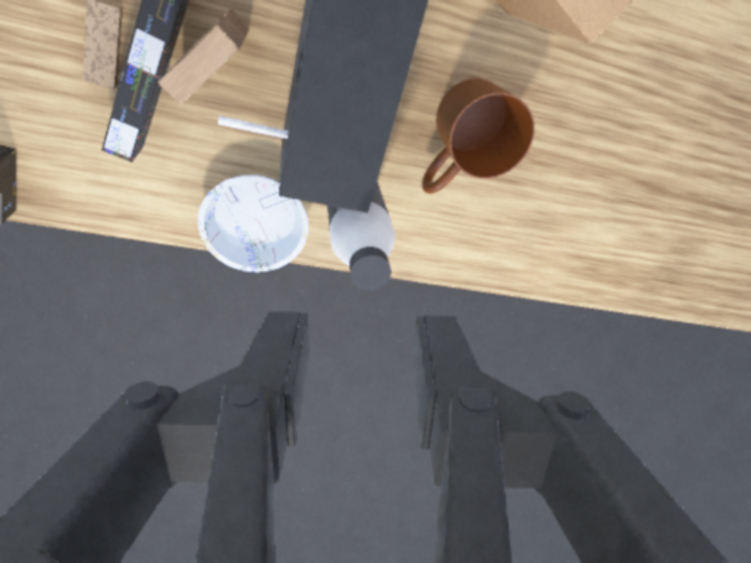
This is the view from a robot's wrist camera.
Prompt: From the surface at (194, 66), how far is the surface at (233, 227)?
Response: 190 mm

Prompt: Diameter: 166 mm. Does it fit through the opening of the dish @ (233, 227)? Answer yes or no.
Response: no

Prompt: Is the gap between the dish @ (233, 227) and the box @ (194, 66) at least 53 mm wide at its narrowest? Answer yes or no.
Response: yes

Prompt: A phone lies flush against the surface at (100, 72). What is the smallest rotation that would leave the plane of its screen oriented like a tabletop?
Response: 0 deg

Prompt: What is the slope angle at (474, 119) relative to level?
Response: 0 deg

